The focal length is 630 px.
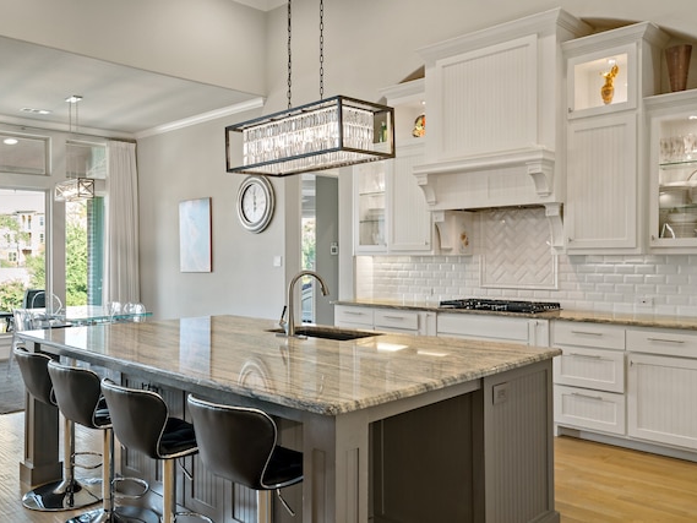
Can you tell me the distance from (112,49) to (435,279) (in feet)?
12.1

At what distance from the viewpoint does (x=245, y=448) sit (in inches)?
81.6

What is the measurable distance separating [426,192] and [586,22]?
1.75 m

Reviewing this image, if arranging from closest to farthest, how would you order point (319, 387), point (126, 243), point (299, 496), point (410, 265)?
1. point (319, 387)
2. point (299, 496)
3. point (410, 265)
4. point (126, 243)

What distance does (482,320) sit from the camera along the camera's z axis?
15.9 ft

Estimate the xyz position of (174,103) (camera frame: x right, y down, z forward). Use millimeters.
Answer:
(-2051, -1862, 7408)

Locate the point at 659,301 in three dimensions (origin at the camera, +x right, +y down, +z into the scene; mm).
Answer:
(2235, 291, 4569)

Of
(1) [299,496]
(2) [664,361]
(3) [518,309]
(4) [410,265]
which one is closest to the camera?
(1) [299,496]

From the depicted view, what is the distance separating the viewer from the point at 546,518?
9.76 feet

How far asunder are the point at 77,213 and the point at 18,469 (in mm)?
5582

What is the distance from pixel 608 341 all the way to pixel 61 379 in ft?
11.0

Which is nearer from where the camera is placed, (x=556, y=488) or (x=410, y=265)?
(x=556, y=488)

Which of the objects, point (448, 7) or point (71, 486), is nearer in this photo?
point (71, 486)

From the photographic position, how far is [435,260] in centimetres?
594

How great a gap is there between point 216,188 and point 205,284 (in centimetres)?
125

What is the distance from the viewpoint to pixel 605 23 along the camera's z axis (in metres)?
4.74

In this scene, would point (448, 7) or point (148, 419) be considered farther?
point (448, 7)

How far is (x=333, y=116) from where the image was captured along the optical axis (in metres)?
3.14

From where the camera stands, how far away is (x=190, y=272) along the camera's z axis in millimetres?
8306

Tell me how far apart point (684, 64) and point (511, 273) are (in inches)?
78.9

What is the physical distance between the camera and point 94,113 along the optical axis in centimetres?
789

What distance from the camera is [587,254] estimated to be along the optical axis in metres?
4.65

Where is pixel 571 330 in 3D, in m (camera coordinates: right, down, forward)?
(1.55, 0.48, 4.43)
